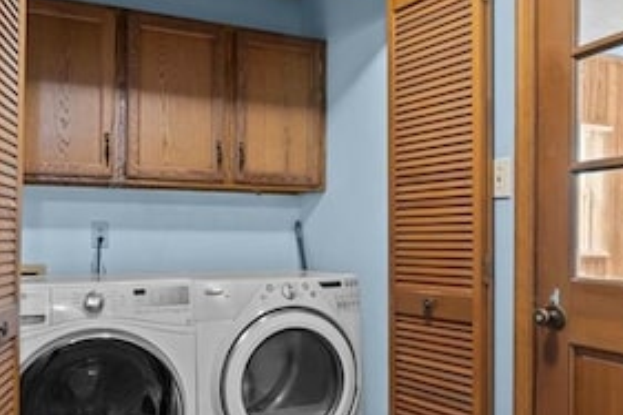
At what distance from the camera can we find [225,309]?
6.84ft

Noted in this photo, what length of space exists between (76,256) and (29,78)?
2.55 feet

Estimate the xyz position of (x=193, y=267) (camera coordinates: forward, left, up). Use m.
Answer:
(2.84, 0.57, -0.29)

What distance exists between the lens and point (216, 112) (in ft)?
8.99

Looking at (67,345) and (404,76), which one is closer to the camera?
(67,345)

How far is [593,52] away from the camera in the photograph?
1.64 meters

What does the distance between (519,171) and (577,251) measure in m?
0.28

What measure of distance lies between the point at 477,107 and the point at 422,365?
0.85m

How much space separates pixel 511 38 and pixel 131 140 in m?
1.54

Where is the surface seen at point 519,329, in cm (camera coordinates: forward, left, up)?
(177, -59, -36)

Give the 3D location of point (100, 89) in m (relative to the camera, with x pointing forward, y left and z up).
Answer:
(2.51, 0.89, 0.49)

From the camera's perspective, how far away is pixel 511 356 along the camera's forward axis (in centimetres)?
182

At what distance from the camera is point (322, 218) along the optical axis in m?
2.92

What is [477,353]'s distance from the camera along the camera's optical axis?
1857 mm

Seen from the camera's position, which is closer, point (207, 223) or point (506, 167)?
point (506, 167)

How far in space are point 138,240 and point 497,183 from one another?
1.63m

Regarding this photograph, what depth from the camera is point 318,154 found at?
293 centimetres

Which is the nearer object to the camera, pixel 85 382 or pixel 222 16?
pixel 85 382

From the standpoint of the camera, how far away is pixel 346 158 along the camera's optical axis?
9.05ft

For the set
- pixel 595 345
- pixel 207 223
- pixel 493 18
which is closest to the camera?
pixel 595 345

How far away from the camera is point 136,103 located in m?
2.58

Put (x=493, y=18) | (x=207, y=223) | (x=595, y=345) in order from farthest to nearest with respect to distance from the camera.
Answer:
(x=207, y=223)
(x=493, y=18)
(x=595, y=345)

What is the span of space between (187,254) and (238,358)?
90 cm
